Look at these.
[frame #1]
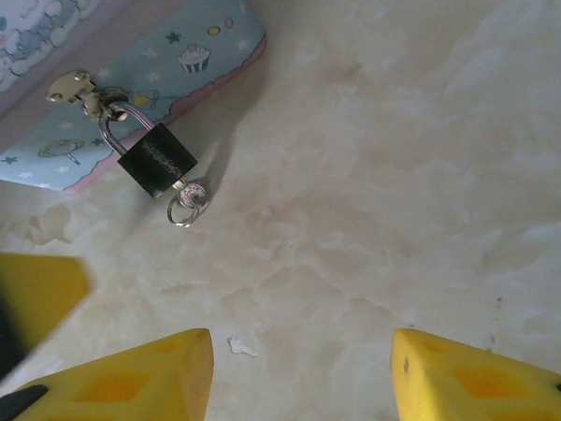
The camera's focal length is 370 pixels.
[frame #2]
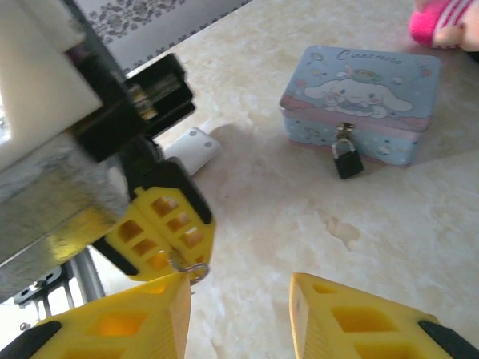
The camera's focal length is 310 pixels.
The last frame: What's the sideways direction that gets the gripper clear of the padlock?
Left.
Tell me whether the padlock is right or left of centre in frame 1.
Left.
